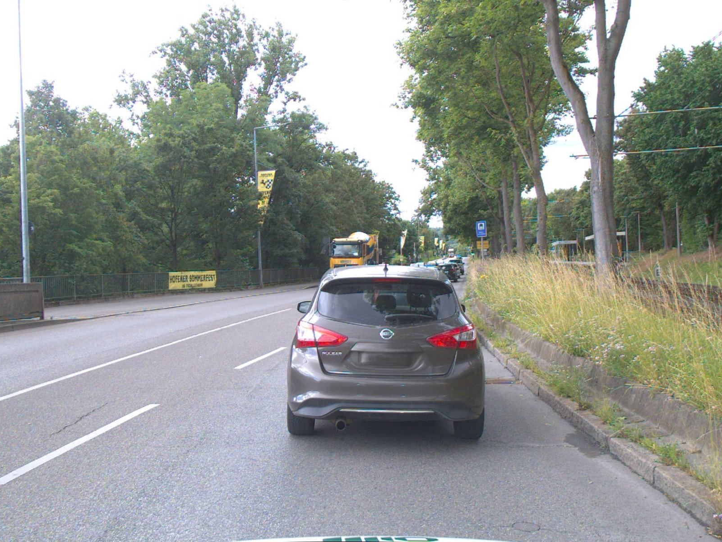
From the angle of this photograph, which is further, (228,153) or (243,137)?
(243,137)

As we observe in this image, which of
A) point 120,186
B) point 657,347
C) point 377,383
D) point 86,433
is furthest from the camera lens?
point 120,186

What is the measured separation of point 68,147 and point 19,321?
23072mm

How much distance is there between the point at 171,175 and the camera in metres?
44.2

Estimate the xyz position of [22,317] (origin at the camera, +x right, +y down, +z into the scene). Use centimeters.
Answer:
(-848, 111, 1807)

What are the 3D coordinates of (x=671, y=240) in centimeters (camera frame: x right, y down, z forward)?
(2458, -234, 5838)

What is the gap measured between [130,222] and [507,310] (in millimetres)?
27917

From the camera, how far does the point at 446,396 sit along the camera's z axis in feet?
19.4

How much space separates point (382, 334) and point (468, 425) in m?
1.22

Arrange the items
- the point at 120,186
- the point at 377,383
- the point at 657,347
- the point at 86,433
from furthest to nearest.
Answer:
the point at 120,186 > the point at 657,347 > the point at 86,433 > the point at 377,383

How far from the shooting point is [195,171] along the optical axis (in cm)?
4622

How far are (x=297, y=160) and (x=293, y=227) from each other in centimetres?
1331

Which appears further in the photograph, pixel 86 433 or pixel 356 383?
pixel 86 433

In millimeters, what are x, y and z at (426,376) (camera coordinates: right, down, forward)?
(538, 832, 6044)

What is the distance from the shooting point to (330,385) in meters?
5.98

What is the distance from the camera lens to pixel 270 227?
55886 mm

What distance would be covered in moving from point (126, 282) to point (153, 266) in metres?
4.31

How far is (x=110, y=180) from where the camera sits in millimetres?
35257

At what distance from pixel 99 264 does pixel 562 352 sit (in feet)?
93.9

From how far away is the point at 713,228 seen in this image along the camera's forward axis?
153 ft

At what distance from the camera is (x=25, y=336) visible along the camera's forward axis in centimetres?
1575

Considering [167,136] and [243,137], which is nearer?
[167,136]

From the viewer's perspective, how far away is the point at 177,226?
45.0 meters
